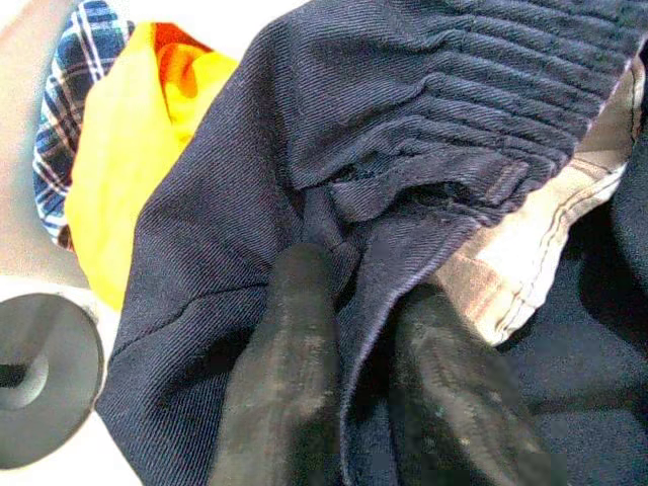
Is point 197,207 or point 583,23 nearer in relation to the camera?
point 583,23

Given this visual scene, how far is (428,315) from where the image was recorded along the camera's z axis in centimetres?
6.5

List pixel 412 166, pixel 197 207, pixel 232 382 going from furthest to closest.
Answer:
pixel 197 207 > pixel 412 166 > pixel 232 382

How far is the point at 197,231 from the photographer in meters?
0.106

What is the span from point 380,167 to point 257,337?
0.051 metres

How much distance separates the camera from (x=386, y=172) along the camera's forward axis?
0.091 meters

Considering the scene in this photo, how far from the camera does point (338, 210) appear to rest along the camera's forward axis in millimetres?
106

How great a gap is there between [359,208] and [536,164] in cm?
3.9

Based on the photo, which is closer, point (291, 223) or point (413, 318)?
point (413, 318)

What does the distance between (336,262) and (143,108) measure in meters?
0.101

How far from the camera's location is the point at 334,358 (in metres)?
0.058

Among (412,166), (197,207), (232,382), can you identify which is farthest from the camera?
(197,207)

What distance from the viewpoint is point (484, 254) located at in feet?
0.316

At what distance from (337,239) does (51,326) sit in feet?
2.728

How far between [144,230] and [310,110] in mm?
53

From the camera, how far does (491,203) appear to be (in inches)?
3.05

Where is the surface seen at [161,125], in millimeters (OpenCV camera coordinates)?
(-57, -40, 140)

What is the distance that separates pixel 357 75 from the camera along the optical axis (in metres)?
0.093

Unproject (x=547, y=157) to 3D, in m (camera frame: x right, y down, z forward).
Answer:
(0.040, -0.016, 0.075)

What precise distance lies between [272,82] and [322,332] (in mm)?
66

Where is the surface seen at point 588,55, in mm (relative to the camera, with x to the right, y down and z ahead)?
(45, -32, 71)

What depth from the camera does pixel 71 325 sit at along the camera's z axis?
74.7cm
